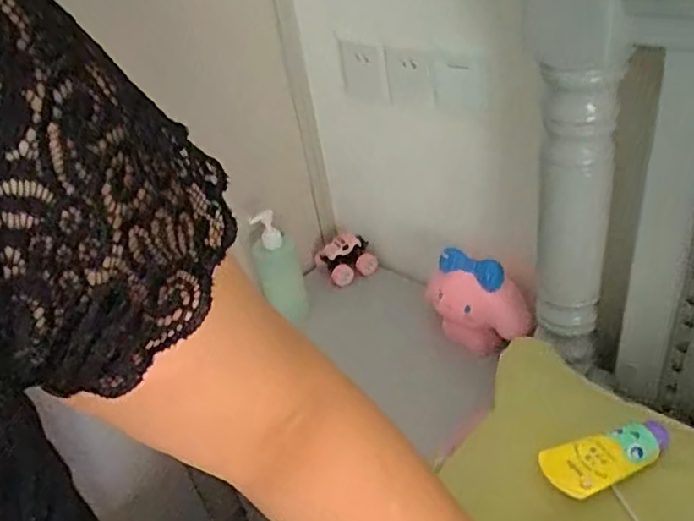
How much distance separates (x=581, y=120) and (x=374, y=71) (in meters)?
0.413

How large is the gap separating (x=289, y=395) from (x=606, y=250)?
0.499 m

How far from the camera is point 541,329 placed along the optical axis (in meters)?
0.836

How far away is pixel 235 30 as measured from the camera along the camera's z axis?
1.048 meters

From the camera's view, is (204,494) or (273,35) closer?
(273,35)

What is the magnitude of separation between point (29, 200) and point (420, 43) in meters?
0.767

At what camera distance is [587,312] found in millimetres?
783

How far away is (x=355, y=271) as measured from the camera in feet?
3.831

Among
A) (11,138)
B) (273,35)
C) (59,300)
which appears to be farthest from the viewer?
(273,35)

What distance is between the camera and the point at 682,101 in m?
0.582

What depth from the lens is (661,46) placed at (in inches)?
23.20

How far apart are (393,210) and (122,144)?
931mm

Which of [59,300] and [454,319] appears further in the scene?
[454,319]

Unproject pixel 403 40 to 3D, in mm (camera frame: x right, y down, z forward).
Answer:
(79, -307, 892)

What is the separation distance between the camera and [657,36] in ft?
1.916

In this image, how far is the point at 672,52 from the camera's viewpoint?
0.602m

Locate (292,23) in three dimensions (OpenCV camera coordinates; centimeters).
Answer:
(-8.7, -37.7, 101.5)

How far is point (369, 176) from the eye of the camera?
1.107 meters

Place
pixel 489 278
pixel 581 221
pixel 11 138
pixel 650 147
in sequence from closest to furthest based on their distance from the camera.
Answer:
pixel 11 138 < pixel 650 147 < pixel 581 221 < pixel 489 278

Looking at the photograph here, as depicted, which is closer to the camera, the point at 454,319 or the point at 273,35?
the point at 454,319

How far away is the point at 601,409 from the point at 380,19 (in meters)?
0.590

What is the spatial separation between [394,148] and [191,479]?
2.422 feet

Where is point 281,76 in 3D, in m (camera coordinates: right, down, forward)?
(-0.108, -0.306, 1.065)
